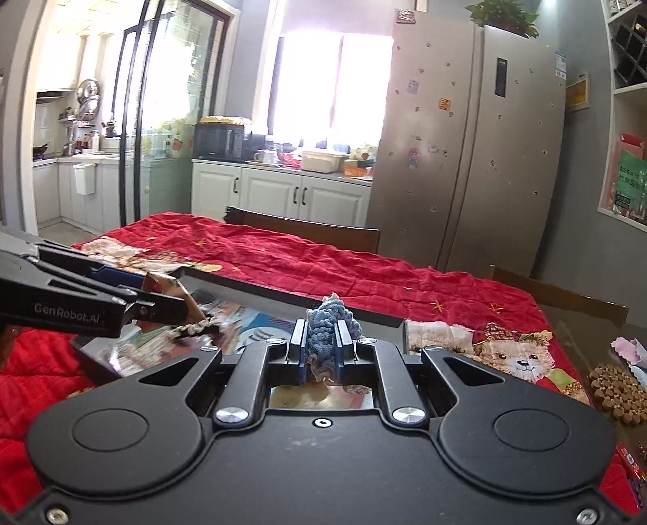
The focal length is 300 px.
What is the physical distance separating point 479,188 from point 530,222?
321mm

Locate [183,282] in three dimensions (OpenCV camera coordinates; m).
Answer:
(-0.200, 0.040, 0.402)

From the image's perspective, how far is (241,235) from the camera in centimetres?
66.1

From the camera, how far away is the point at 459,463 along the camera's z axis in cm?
3.9

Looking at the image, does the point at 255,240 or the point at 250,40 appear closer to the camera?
the point at 255,240

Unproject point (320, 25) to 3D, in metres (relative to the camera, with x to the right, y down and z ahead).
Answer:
(-0.009, -1.824, 1.886)

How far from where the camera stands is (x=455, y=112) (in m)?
1.166

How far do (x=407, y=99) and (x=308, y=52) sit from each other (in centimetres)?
130.5

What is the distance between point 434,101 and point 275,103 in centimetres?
147.1

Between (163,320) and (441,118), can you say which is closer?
(163,320)

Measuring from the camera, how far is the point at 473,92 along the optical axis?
3.634ft

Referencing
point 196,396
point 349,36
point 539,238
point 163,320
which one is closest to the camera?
point 196,396

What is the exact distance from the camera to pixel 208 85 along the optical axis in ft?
6.863

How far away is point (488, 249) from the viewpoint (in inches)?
51.21

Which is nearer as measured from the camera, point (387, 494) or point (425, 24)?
point (387, 494)

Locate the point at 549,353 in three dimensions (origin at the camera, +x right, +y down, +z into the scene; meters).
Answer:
(0.341, 0.149, 0.337)

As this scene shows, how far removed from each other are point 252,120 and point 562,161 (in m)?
2.154

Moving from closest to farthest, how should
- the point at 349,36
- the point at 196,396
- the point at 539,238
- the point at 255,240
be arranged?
the point at 196,396 → the point at 255,240 → the point at 539,238 → the point at 349,36

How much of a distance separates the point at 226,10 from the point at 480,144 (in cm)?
220.2

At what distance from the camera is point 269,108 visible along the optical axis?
2.233 metres

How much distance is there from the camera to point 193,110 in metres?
2.056

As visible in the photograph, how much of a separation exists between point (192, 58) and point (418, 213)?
2.074 m

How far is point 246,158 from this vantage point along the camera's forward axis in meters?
2.016
